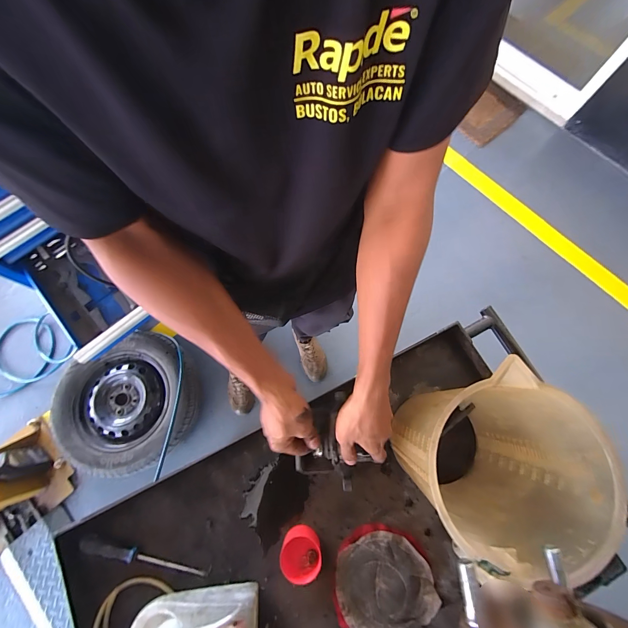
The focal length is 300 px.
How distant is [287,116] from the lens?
0.721 ft

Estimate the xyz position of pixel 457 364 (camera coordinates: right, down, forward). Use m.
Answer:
(0.292, 0.104, 0.611)

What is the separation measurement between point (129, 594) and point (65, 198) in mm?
657

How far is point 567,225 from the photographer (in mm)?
1844

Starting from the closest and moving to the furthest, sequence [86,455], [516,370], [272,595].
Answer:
[516,370]
[272,595]
[86,455]

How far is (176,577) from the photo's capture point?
0.535 m

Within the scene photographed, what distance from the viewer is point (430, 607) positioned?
0.505 meters

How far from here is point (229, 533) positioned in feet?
1.764

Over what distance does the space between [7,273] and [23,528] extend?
110.7cm

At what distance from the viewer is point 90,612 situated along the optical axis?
0.487m

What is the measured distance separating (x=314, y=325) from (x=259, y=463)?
51.2cm

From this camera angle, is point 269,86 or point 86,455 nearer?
point 269,86

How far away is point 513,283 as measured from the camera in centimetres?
152.6

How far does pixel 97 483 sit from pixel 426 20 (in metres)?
1.686

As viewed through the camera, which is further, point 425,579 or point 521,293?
point 521,293

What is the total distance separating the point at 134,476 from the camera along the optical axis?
116.8 cm

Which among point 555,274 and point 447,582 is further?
point 555,274

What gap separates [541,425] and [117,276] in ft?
1.828

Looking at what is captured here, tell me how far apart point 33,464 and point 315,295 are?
1.515 meters

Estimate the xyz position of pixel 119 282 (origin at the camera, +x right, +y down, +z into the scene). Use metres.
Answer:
(-0.208, -0.033, 0.322)

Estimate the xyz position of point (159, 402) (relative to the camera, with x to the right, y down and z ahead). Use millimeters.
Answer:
(-639, 367, 1240)

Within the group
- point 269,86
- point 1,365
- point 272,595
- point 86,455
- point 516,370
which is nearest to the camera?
point 269,86

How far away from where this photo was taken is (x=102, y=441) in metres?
1.171
